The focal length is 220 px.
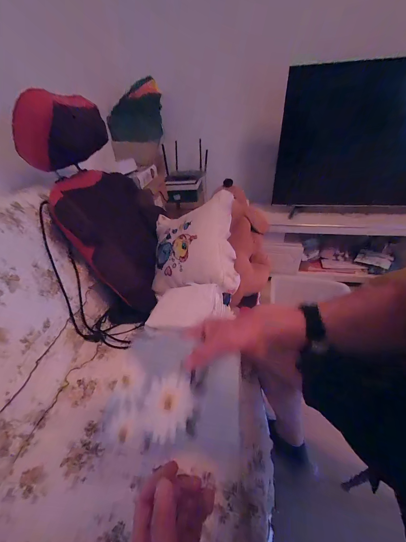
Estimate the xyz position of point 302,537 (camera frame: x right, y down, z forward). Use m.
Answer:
(0.247, 0.662, 0.559)

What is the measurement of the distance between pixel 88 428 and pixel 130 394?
1.007ft

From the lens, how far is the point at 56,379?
570 mm

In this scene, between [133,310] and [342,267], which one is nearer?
[133,310]

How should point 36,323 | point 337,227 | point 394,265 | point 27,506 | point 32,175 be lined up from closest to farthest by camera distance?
point 27,506 → point 36,323 → point 32,175 → point 337,227 → point 394,265

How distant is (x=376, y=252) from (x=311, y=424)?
130.1 cm

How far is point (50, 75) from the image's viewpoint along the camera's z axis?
1.160 m

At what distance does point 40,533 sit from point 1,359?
0.310m

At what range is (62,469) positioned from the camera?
447mm

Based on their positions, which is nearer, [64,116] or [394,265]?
[64,116]

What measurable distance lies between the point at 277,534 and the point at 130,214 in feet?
3.408

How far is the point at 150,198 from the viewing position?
1004 mm

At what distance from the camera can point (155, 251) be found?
0.867 meters

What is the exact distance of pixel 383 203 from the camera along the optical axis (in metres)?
1.414

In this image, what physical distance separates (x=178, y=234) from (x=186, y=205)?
2.374 ft

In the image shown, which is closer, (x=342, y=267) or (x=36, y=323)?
(x=36, y=323)

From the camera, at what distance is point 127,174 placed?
1078 millimetres

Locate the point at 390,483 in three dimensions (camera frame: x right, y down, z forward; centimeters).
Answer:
(34.8, 39.4, 41.6)

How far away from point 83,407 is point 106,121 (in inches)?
57.73

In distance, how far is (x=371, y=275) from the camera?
146.4 centimetres

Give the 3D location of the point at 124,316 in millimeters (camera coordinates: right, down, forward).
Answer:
(-269, 156, 772)

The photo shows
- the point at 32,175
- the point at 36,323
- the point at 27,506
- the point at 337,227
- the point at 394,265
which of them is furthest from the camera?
the point at 394,265

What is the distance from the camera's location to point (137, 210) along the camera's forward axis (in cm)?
91.1
